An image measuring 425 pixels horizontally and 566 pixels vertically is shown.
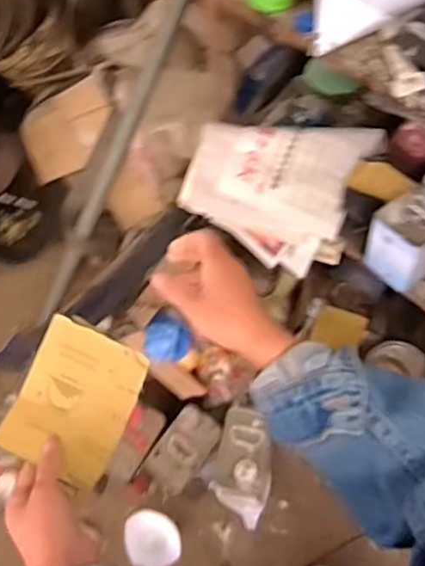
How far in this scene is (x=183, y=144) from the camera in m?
1.430

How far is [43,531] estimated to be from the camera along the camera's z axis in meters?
0.525

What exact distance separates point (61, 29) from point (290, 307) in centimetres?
127.4

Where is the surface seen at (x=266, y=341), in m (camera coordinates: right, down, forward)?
(0.044, 0.045, 0.483)

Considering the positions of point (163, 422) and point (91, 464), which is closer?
point (91, 464)

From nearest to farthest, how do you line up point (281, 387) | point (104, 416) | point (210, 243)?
point (281, 387)
point (210, 243)
point (104, 416)

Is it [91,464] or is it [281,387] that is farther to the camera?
[91,464]

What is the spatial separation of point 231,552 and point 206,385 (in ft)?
1.376

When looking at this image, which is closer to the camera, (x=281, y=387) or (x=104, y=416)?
(x=281, y=387)

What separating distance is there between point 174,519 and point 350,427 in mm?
1182

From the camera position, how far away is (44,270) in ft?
6.035

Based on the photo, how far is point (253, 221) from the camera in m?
1.196

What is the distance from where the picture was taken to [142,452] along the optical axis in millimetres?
1397

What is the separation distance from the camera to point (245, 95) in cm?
151.5

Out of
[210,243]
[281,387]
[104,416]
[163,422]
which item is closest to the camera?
[281,387]

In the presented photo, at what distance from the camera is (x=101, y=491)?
1505 millimetres

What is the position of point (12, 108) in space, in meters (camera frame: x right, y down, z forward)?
(-0.786, -0.689, 2.156)

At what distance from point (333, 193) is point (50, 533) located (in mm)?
873

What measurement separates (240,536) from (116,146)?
1.000 m

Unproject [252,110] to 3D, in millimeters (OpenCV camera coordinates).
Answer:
(108, -468, 1482)

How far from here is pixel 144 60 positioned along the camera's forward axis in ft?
4.527

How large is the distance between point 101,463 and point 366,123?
3.255 ft

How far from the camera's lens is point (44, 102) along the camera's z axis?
1560mm
